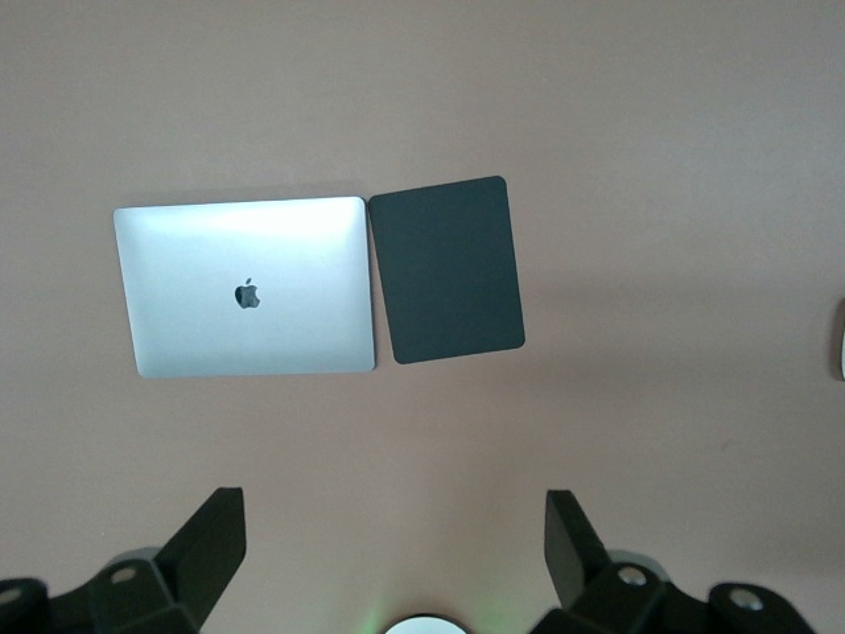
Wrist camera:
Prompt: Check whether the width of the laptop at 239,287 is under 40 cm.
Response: Yes

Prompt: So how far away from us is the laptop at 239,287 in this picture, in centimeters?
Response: Approximately 62.5 cm

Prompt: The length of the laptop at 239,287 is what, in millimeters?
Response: Approximately 306 mm

